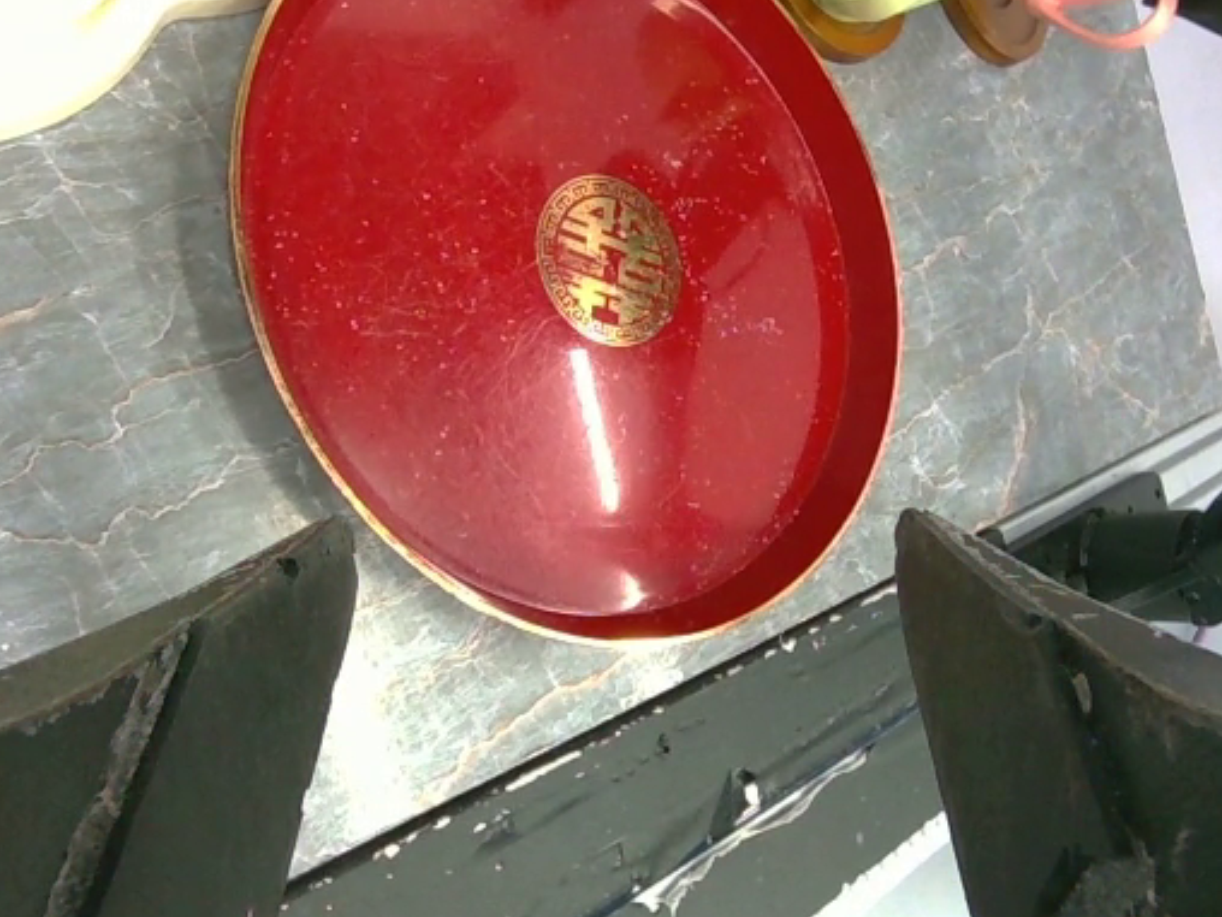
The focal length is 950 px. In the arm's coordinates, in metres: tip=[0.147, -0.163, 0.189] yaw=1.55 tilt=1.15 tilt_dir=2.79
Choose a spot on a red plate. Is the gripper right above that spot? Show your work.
Red plate: at (564, 249)
Going straight down, the gripper lands at: (288, 567)
Gap right in the image ≈ 0.096 m
Gap up in the image ≈ 0.124 m
Image right, in the arm's axes = (cos(yaw), sin(yaw)) = (cos(1.55), sin(1.55)) = (0.021, 1.000)
Image up, in the arm's axes = (-sin(yaw), cos(yaw)) = (-1.000, 0.021)
Move = gap right × image right + gap up × image up = 0.096 × (0.021, 1.000) + 0.124 × (-1.000, 0.021) = (-0.122, 0.099) m
Goal = tip + move = (0.147, -0.163) + (-0.122, 0.099) = (0.025, -0.064) m
Distance to move = √((-0.122)² + 0.099²) = 0.157 m
Lined up (within 0.02 m)? 0.157 ≥ 0.02, so no
